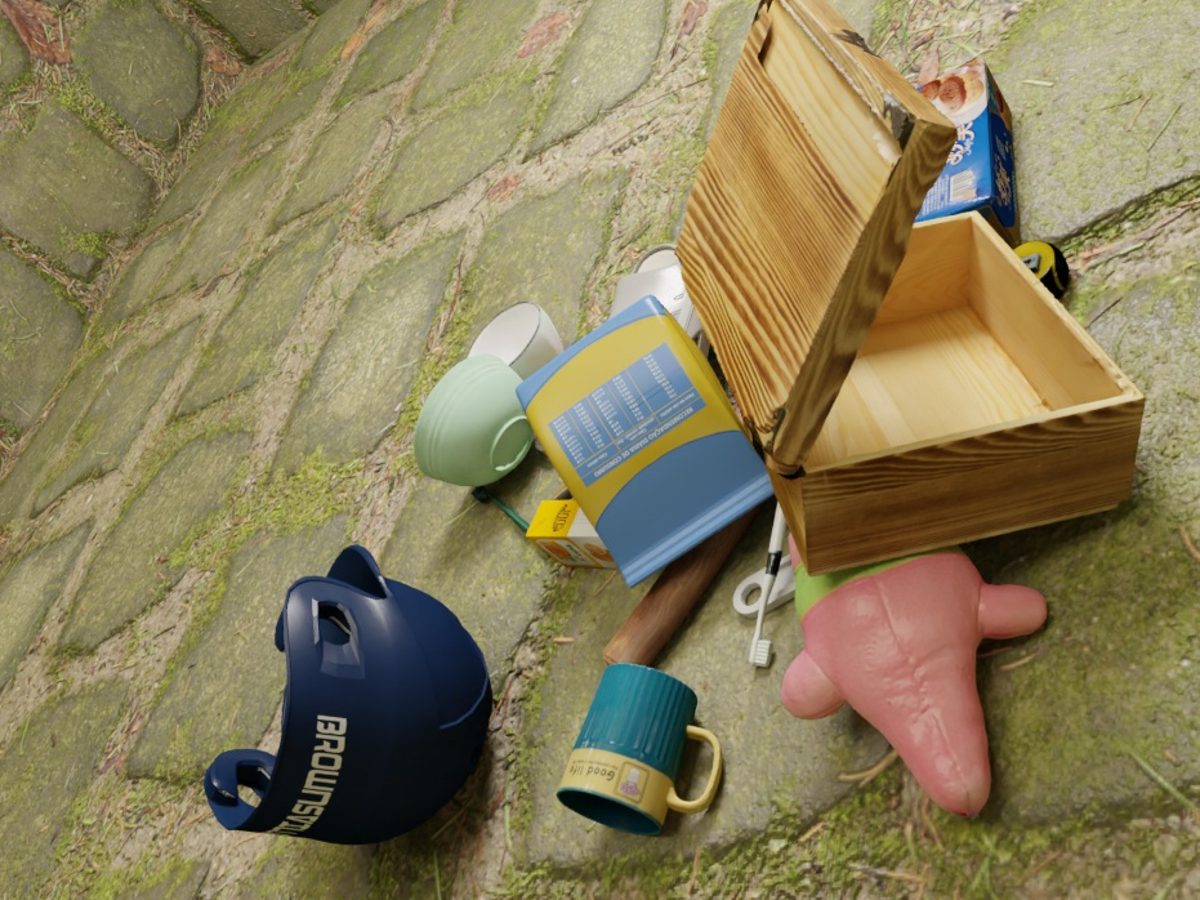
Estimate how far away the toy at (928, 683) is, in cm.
79.8
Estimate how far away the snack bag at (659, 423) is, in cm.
101.9
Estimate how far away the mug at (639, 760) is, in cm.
90.1
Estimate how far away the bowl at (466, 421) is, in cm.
127.1
